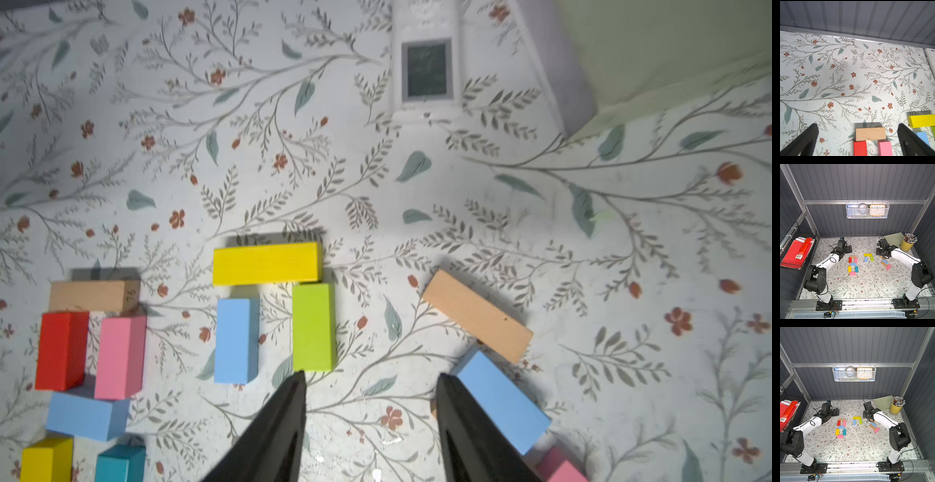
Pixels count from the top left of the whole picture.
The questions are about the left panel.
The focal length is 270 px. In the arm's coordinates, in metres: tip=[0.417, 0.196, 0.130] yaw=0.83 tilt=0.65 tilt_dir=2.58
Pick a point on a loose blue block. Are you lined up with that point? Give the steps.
Loose blue block: pixel (501, 402)
Going straight down, the gripper lands at: (396, 335)
Error right in the image ~ 0.072 m
Error up in the image ~ -0.037 m
Image right, in the arm's axes = (cos(yaw), sin(yaw)) = (cos(0.83), sin(0.83)) = (0.675, 0.738)
Image up, in the arm's axes = (-sin(yaw), cos(yaw)) = (-0.738, 0.675)
Move = error right * image right + error up * image up = 0.072 * (0.675, 0.738) + (-0.037) * (-0.738, 0.675) = (0.076, 0.028) m
Goal = tip + move = (0.417, 0.196) + (0.076, 0.028) = (0.493, 0.224) m
Length of the move = sqrt(0.076**2 + 0.028**2) = 0.081 m
Lined up (within 0.02 m)? 0.081 >= 0.02, so no
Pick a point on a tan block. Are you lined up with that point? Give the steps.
Tan block: pixel (477, 314)
Going straight down, the gripper lands at: (396, 335)
Error right in the image ~ 0.058 m
Error up in the image ~ 0.017 m
Image right, in the arm's axes = (cos(yaw), sin(yaw)) = (cos(0.83), sin(0.83)) = (0.675, 0.738)
Image up, in the arm's axes = (-sin(yaw), cos(yaw)) = (-0.738, 0.675)
Move = error right * image right + error up * image up = 0.058 * (0.675, 0.738) + 0.017 * (-0.738, 0.675) = (0.027, 0.054) m
Goal = tip + move = (0.417, 0.196) + (0.027, 0.054) = (0.444, 0.250) m
Length of the move = sqrt(0.027**2 + 0.054**2) = 0.060 m
Lined up (within 0.02 m)? 0.060 >= 0.02, so no
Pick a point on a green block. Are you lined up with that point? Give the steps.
Green block: pixel (315, 328)
Going straight down, the gripper lands at: (396, 335)
Error right in the image ~ -0.061 m
Error up in the image ~ 0.006 m
Image right, in the arm's axes = (cos(yaw), sin(yaw)) = (cos(0.83), sin(0.83)) = (0.675, 0.738)
Image up, in the arm's axes = (-sin(yaw), cos(yaw)) = (-0.738, 0.675)
Move = error right * image right + error up * image up = -0.061 * (0.675, 0.738) + 0.006 * (-0.738, 0.675) = (-0.046, -0.041) m
Goal = tip + move = (0.417, 0.196) + (-0.046, -0.041) = (0.371, 0.155) m
Length of the move = sqrt((-0.046)**2 + (-0.041)**2) = 0.062 m
Lined up (within 0.02 m)? 0.062 >= 0.02, so no
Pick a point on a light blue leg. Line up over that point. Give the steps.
Light blue leg: pixel (234, 340)
Going straight down, the gripper lands at: (396, 335)
Error right in the image ~ -0.126 m
Error up in the image ~ -0.006 m
Image right, in the arm's axes = (cos(yaw), sin(yaw)) = (cos(0.83), sin(0.83)) = (0.675, 0.738)
Image up, in the arm's axes = (-sin(yaw), cos(yaw)) = (-0.738, 0.675)
Move = error right * image right + error up * image up = -0.126 * (0.675, 0.738) + (-0.006) * (-0.738, 0.675) = (-0.081, -0.097) m
Goal = tip + move = (0.417, 0.196) + (-0.081, -0.097) = (0.336, 0.099) m
Length of the move = sqrt((-0.081)**2 + (-0.097)**2) = 0.126 m
Lined up already (within 0.02 m)? 0.126 >= 0.02, so no
